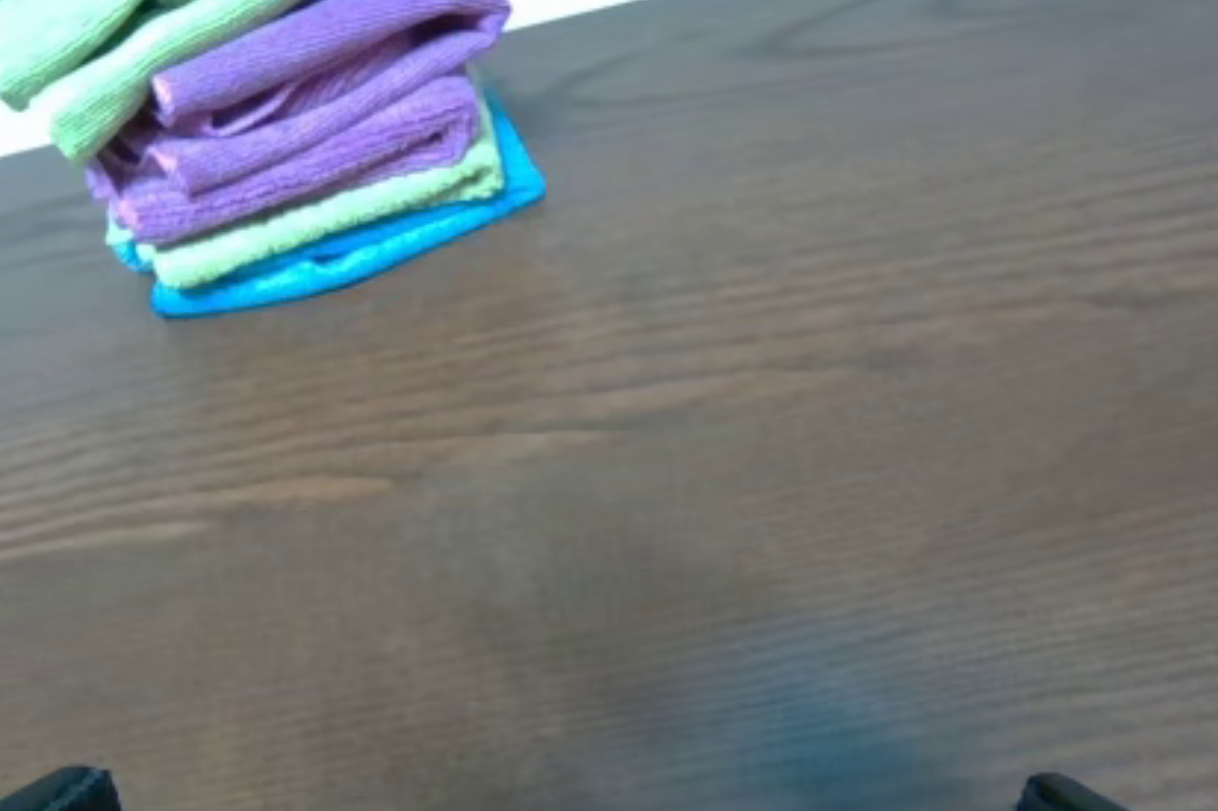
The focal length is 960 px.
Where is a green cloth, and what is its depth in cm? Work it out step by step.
Pixel: (196, 260)
Opposite edges: (162, 285), (496, 144)
Apparent span = √((496 - 162)² + (285 - 144)²) = 363 px
Physical span ≈ 14.8 cm
Depth = focal length × physical span / apparent span = 960 × 14.8 / 363 = 39.1 cm
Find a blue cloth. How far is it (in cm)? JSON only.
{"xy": [373, 246], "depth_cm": 39.9}
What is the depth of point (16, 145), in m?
0.586
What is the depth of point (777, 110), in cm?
43.7
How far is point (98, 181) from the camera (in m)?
0.358
